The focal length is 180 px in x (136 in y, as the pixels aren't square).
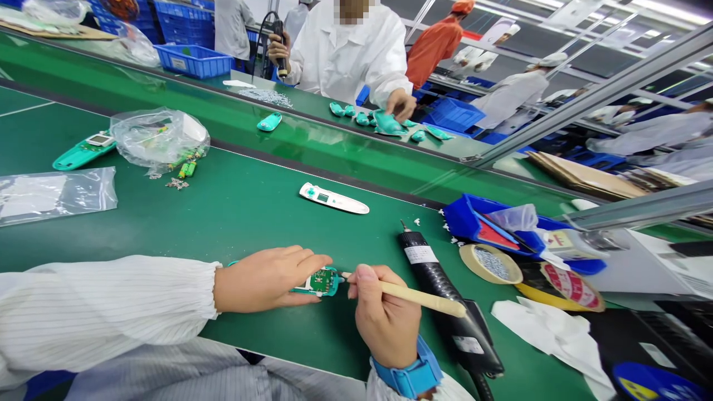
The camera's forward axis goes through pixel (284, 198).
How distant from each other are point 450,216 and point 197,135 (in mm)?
530

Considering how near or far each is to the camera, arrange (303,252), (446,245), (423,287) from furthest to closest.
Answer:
(446,245) → (423,287) → (303,252)

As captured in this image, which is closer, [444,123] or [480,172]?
[480,172]

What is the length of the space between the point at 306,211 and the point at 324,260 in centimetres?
12.8

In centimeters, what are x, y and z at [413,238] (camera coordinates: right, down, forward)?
(20.6, 8.5, 28.1)

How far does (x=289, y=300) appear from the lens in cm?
18.6

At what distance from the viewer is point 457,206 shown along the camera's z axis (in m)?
0.354

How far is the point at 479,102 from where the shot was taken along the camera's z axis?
2.433 m

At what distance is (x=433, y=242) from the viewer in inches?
12.46

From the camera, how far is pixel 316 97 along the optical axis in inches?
34.28

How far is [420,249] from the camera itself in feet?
0.865

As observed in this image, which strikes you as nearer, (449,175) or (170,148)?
(170,148)

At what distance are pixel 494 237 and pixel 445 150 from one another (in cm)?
66.0

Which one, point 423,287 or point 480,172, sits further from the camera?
point 480,172

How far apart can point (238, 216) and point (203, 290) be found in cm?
13.7

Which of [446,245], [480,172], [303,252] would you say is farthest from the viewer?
[480,172]

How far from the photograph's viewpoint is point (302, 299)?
19.4 cm

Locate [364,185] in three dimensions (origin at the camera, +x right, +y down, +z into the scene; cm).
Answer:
(17.2, -3.7, 38.2)

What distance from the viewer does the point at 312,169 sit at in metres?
0.378

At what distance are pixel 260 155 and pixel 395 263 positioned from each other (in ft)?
1.186

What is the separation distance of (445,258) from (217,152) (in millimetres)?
501

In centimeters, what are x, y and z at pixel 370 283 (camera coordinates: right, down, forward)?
(8.0, 10.7, 16.5)

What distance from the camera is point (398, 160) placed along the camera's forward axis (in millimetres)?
628
